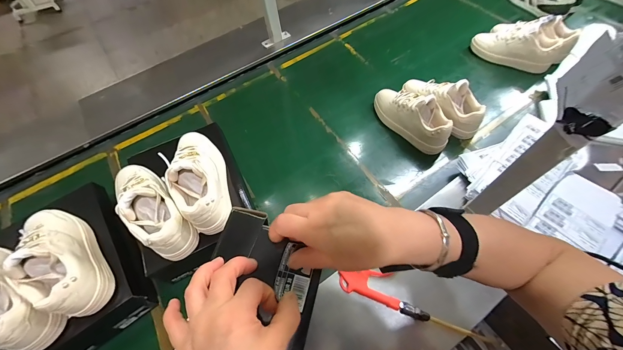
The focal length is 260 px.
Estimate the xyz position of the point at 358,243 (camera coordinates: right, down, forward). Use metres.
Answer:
(0.039, 0.057, 0.222)

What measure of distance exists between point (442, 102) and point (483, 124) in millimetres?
183

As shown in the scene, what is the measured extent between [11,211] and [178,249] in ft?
2.03

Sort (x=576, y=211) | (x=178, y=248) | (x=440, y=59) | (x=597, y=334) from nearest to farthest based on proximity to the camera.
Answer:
(x=597, y=334) < (x=178, y=248) < (x=576, y=211) < (x=440, y=59)

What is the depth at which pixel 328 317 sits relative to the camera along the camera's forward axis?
967 millimetres

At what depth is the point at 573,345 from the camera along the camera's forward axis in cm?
21.5

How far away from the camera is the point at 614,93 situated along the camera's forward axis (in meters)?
0.28

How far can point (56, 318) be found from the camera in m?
0.46

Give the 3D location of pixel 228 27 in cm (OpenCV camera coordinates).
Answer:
(-68.4, -121.8, 217.9)

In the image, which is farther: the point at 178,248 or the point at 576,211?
the point at 576,211

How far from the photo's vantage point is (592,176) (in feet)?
2.30

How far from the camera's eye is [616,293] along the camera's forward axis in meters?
0.21

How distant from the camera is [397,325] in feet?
1.76

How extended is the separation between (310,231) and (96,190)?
63.1 centimetres

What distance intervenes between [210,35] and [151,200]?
2.16 m

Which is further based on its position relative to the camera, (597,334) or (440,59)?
(440,59)

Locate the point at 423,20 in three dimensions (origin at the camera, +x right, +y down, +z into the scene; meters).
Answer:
(0.426, -0.589, 1.008)

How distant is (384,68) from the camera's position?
3.070ft

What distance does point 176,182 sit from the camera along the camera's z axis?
518mm

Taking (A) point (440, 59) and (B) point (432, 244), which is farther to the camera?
(A) point (440, 59)

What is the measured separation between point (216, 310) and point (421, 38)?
43.27 inches

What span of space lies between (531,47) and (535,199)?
1.882ft

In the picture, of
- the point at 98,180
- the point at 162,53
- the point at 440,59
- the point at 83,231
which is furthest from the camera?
the point at 162,53
